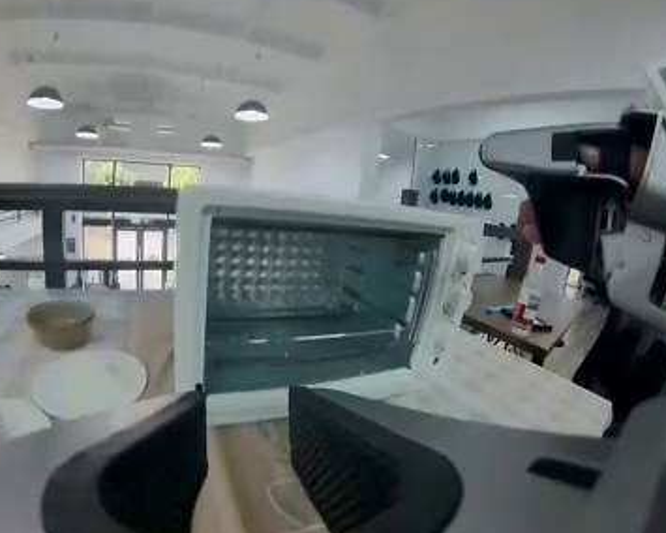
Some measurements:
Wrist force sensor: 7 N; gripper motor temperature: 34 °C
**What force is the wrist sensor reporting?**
The wrist sensor is reporting a force of 7 N.

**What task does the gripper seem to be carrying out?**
Approaching a toaster oven

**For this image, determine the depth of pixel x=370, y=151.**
The depth is 4.107 m.

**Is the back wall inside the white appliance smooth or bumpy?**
Bumpy

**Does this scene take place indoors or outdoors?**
Indoors

